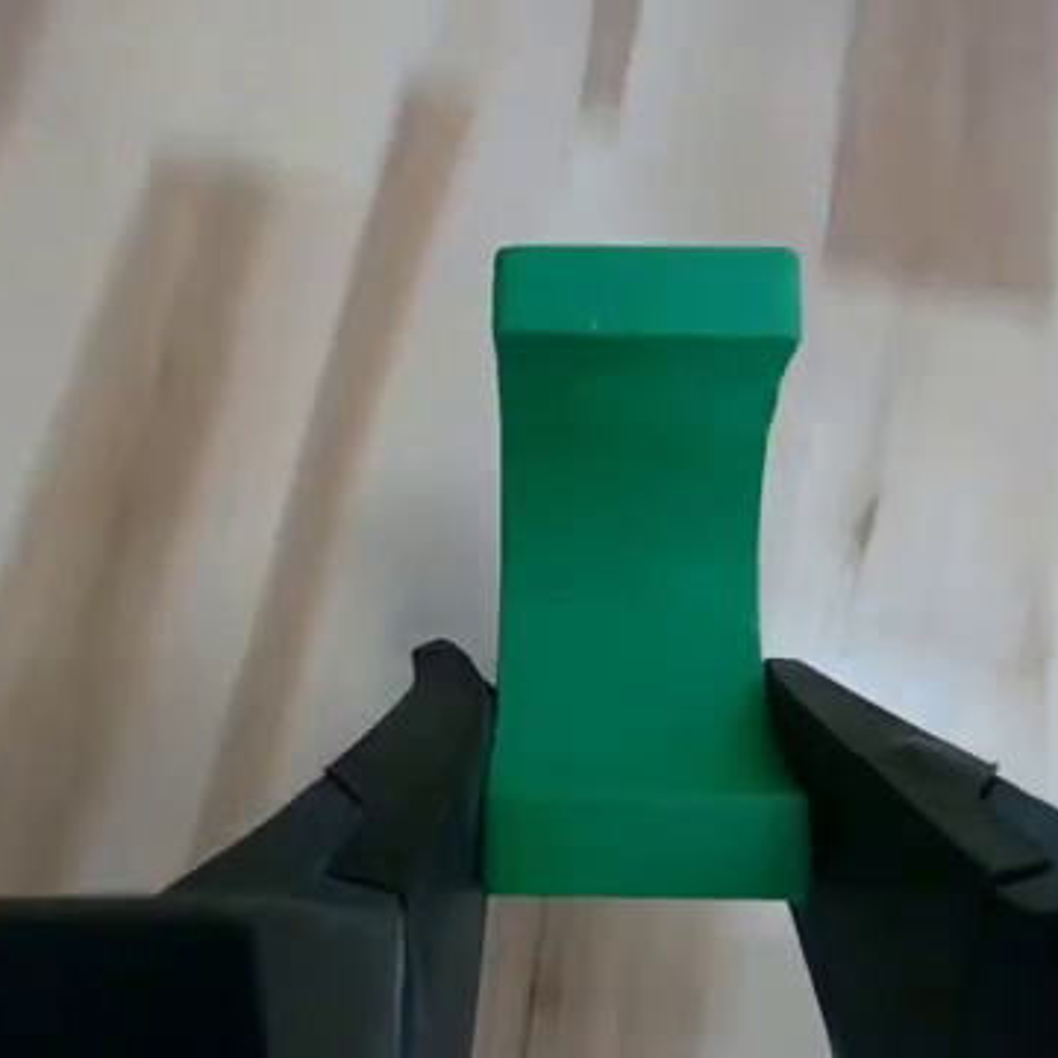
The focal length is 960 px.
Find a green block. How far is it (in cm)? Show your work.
Position in the image: (648, 806)
Edge pixels: (646, 248), (646, 894)
Span in pixels = 894 - 248 = 646 px
Real span ≈ 6.0 cm
Depth = focal length * real span / span in pixels = 960 * 6.0 / 646 = 8.9 cm
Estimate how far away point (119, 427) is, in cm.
16.7
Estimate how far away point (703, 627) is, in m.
0.094
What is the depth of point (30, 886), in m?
0.144
